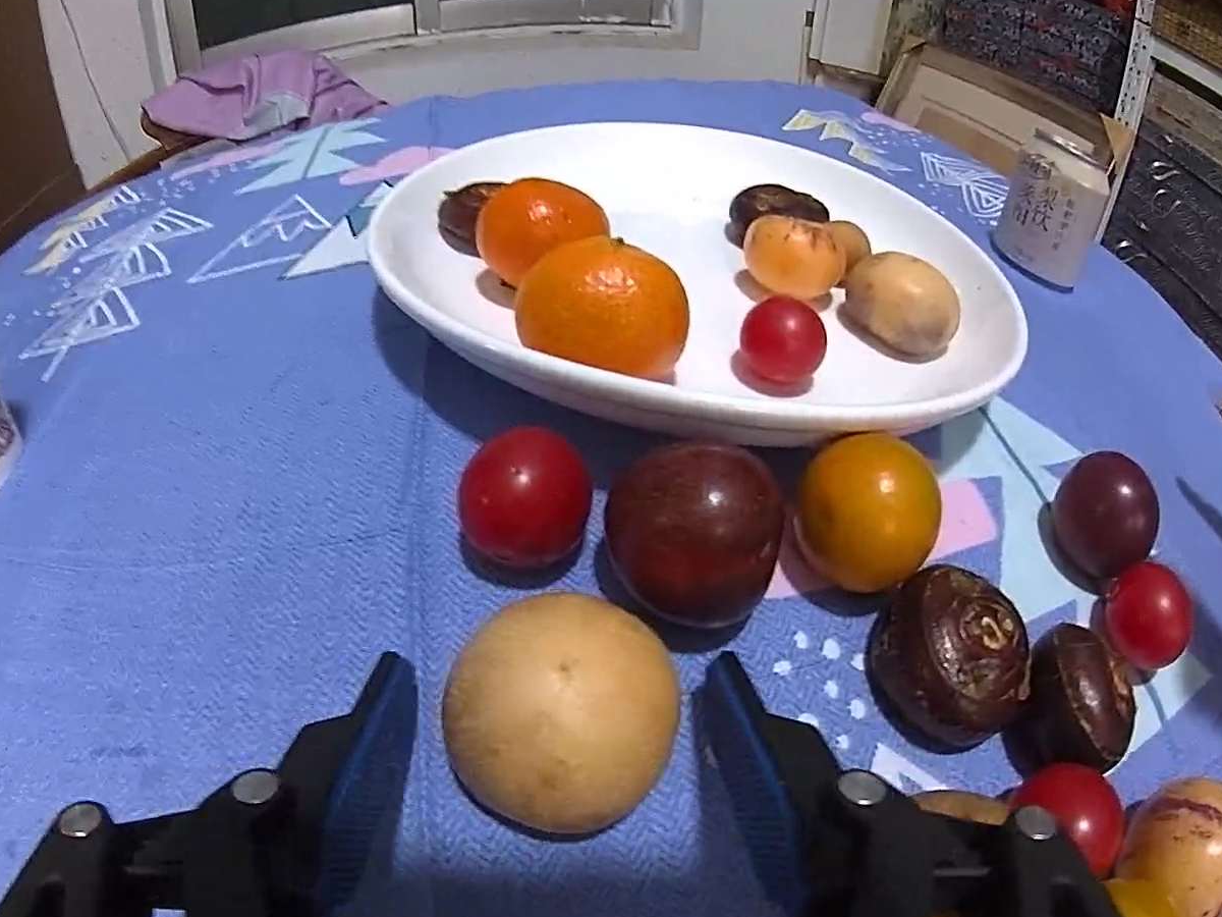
### will need to grip the red tomato at (523,495), how wide is it
1.2 in

### What width must the gripper clear to close on the dark plum?
1.4 in

### Set the gripper width for the round tan fruit: how wide is it?
1.6 in

### i need the depth for the orange tomato at (868,510)
4.9 in

